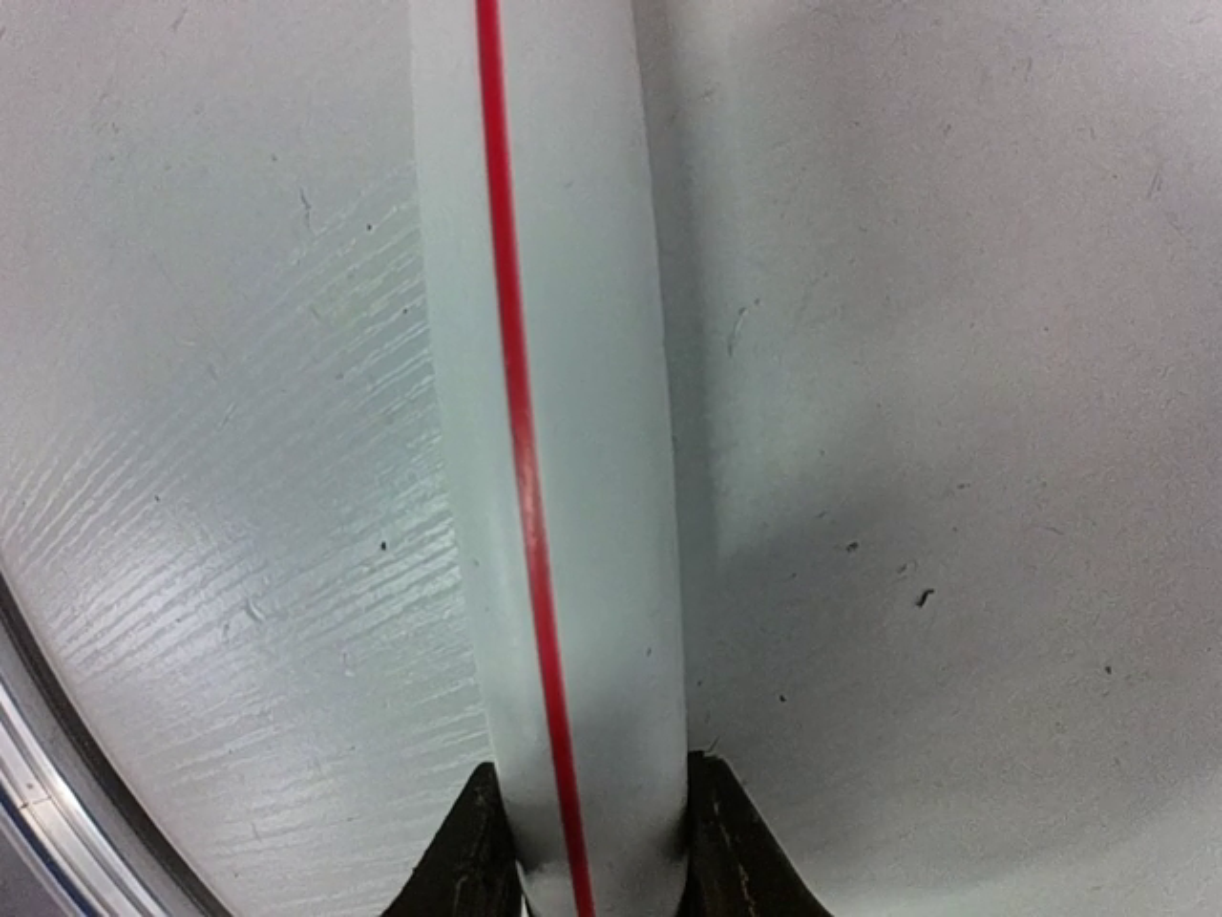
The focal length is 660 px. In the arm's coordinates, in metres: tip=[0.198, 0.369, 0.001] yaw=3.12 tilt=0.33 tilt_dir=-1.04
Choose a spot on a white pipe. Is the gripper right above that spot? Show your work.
White pipe: at (541, 277)
Spot straight below the gripper: (611, 788)
Error right in the image ≈ -0.007 m
Error up in the image ≈ 0.074 m
Image right, in the arm's axes = (cos(yaw), sin(yaw)) = (cos(3.12), sin(3.12)) = (-1.000, 0.022)
Image up, in the arm's axes = (-sin(yaw), cos(yaw)) = (-0.022, -1.000)
Move = error right · image right + error up · image up = -0.007 · (-1.000, 0.022) + 0.074 · (-0.022, -1.000) = (0.005, -0.074) m
Target = tip + move = (0.198, 0.369) + (0.005, -0.074) = (0.203, 0.295) m
Distance to move = √(0.005² + (-0.074)²) = 0.074 m
Lined up (within 0.02 m)? 0.074 ≥ 0.02, so no
